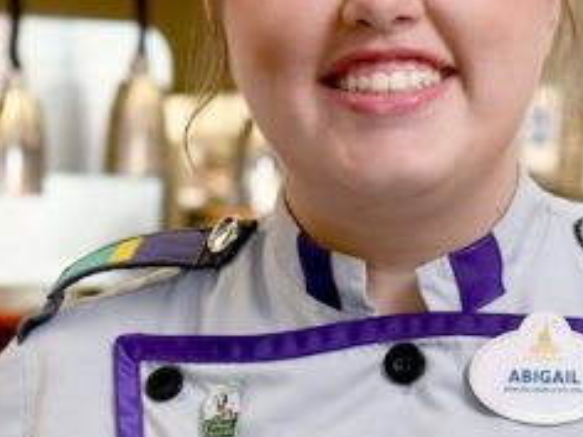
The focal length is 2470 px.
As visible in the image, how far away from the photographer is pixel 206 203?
538 centimetres

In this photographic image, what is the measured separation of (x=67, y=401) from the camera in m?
1.56

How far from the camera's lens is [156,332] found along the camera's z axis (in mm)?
1602

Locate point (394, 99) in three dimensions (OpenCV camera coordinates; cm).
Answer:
(6, -7, 143)

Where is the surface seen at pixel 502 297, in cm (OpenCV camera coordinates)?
(13, 5, 154)

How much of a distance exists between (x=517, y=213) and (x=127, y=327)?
0.86ft

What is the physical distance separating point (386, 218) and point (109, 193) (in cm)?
304

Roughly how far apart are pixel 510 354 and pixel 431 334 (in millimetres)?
49

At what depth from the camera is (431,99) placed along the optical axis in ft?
4.71

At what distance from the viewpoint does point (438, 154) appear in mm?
1444

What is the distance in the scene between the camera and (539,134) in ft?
15.0

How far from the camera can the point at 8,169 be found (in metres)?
3.76

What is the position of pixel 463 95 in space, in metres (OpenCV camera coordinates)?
(0.10, -0.07, 1.45)

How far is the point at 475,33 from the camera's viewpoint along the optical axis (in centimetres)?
145

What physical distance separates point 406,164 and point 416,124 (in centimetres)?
2

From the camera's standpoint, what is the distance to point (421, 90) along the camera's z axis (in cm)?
143

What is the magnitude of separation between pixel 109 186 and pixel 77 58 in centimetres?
36

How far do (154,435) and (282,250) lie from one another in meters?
0.15
